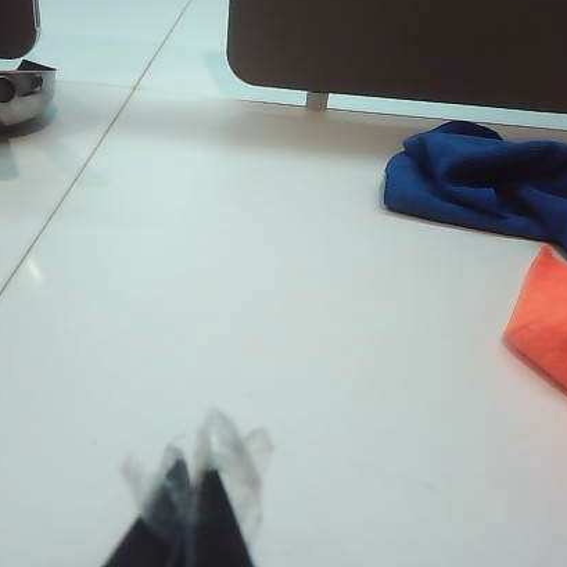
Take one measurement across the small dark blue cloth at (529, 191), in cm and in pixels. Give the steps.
Real span ≈ 7.6 cm
Endpoints: (516, 235), (544, 142)
Span in the image = √((544 - 516)² + (235 - 142)²) = 97 px
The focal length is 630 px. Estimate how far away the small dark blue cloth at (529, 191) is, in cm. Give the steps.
Depth = focal length · real span / span in the image = 630 · 7.6 / 97 = 49.4 cm
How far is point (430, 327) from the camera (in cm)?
37.1
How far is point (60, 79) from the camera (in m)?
0.703
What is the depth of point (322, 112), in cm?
68.3
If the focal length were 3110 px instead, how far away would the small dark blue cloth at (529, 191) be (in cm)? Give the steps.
Depth = focal length · real span / span in the image = 3110 · 7.6 / 97 = 243.7 cm
